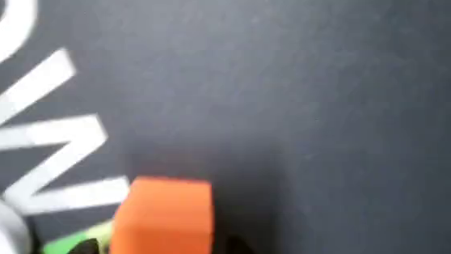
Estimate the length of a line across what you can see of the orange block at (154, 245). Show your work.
Actual span: about 2.5 cm
Edges: (110, 242), (212, 249)
Apparent span = sqrt((212 - 110)^2 + (249 - 242)^2) = 102 px
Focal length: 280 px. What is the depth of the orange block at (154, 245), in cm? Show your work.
Distance = focal length * actual span / apparent span = 280 * 2.5 / 102 = 6.9 cm
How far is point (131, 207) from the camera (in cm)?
7.5
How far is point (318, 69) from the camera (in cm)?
8.2
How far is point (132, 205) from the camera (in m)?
0.076
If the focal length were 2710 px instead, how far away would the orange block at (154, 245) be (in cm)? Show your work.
Distance = focal length * actual span / apparent span = 2710 * 2.5 / 102 = 66.4 cm
